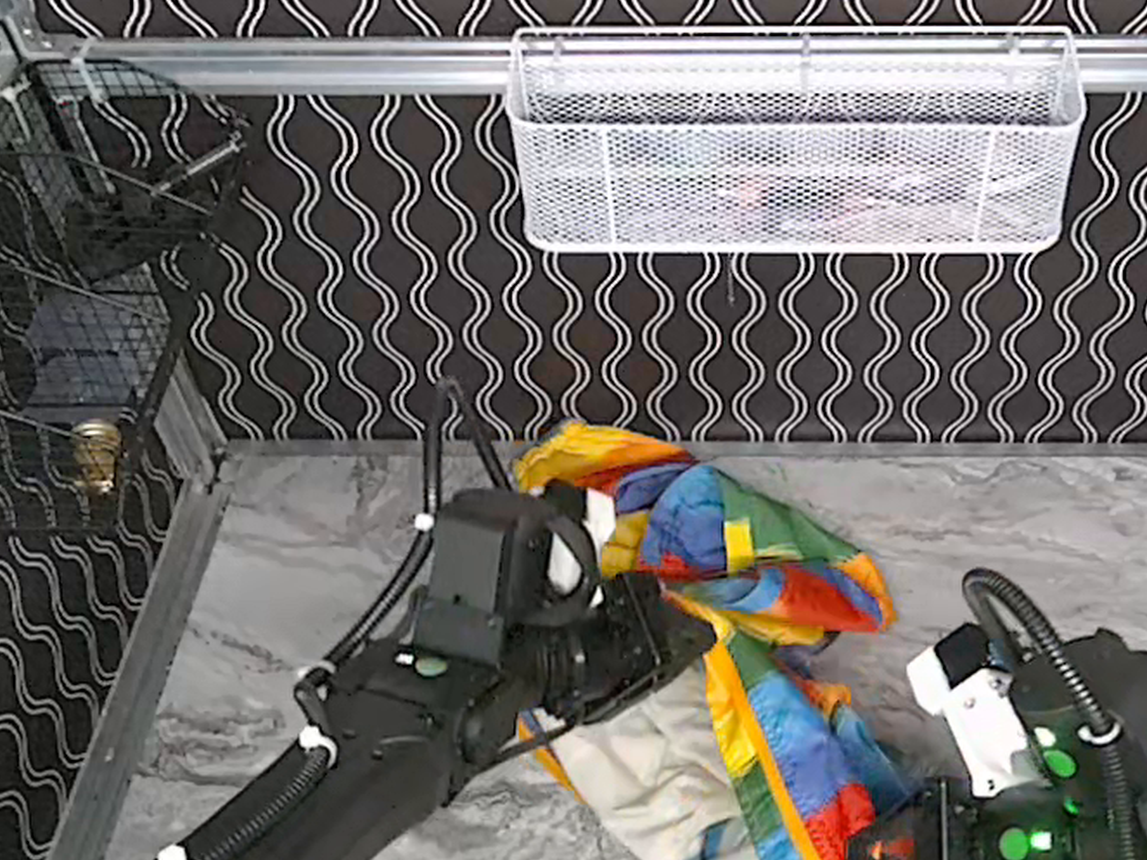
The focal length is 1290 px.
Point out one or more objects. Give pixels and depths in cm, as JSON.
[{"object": "brass object in basket", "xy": [96, 436], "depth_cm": 82.4}]
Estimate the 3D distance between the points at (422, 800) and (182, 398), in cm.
73.1
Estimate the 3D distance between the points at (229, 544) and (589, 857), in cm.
46.3
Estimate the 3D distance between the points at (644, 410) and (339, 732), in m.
0.694
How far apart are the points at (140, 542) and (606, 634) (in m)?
0.613
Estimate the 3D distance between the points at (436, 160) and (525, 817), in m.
0.533
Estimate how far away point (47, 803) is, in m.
1.015
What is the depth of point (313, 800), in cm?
54.3
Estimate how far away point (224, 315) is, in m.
1.149
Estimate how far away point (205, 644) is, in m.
1.082
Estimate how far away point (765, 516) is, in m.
1.039
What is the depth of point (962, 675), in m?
0.661
